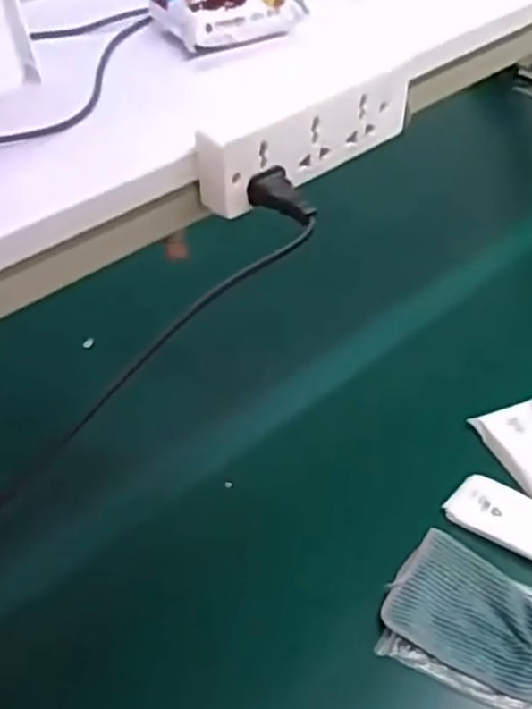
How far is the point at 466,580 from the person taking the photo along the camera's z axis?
2.377 ft

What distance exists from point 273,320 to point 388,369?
21.3cm

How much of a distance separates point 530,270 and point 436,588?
75.0cm

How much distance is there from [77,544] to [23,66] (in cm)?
51.1

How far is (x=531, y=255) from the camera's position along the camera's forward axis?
4.240 feet

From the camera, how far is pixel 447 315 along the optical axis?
116.8cm

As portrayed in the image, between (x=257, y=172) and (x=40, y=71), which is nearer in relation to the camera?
(x=257, y=172)

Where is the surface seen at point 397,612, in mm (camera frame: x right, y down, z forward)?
(142, 280, 703)

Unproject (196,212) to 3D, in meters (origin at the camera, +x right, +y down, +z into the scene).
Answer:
(-0.045, -0.088, 0.473)

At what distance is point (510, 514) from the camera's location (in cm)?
79.8

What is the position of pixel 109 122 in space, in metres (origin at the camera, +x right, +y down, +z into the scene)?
(-0.116, -0.166, 0.554)

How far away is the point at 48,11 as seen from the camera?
64.2cm

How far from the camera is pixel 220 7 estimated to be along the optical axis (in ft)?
1.780

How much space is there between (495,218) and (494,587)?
1233mm

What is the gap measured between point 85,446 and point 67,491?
0.185 ft

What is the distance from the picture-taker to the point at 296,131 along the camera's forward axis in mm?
463

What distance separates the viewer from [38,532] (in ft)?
2.528

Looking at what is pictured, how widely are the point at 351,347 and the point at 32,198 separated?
1.988 ft

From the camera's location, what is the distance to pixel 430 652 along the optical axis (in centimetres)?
67.7
